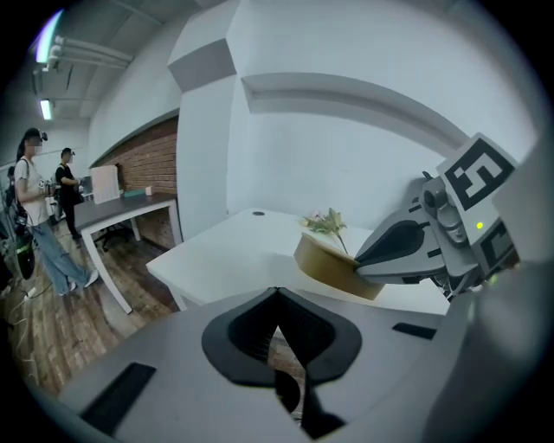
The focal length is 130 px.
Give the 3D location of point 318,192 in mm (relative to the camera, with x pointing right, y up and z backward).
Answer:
(241, 173, -721)

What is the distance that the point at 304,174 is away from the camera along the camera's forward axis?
70.9cm

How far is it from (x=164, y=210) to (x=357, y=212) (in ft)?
5.566

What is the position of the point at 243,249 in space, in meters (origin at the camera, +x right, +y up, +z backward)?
(-0.094, -0.076, -0.359)

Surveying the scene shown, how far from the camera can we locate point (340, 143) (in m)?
0.607

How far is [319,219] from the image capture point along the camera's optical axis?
569 millimetres

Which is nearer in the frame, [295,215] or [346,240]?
[346,240]

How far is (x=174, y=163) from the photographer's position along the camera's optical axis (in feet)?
2.992

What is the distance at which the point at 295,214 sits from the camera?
0.795m

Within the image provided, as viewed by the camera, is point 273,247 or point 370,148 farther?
point 370,148

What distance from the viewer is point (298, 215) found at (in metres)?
0.795

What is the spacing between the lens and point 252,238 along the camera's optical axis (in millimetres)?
429

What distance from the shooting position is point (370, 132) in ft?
1.780

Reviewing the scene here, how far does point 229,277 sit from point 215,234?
0.701ft

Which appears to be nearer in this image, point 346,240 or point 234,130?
point 346,240

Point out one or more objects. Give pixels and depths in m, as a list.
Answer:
- container (333, 260): 0.149 m

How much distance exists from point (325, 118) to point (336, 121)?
0.063 meters

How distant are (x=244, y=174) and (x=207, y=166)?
221 mm
